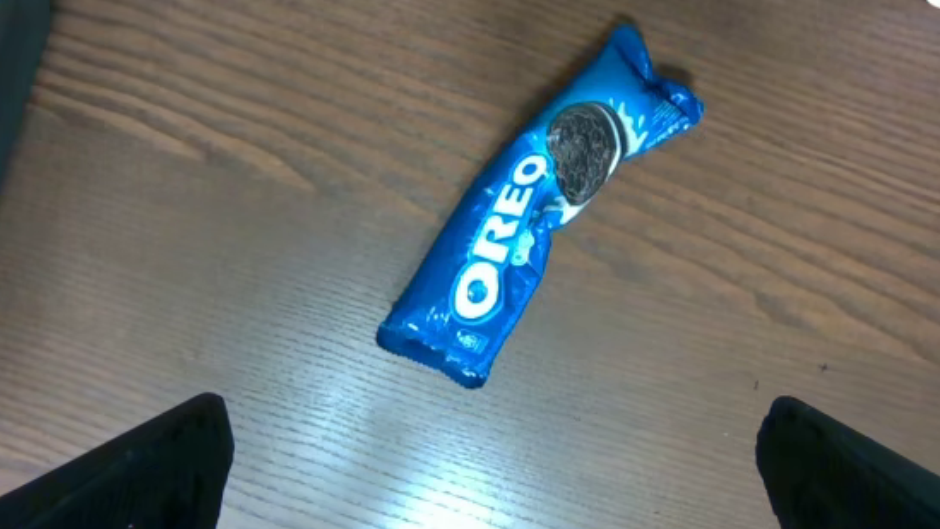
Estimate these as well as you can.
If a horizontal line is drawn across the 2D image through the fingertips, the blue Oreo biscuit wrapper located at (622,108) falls above it.
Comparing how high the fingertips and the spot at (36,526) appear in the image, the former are higher.
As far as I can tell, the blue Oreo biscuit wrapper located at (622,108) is 10.3 inches from the camera.
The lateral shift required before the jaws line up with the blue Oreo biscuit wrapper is 2.4 inches to the right.
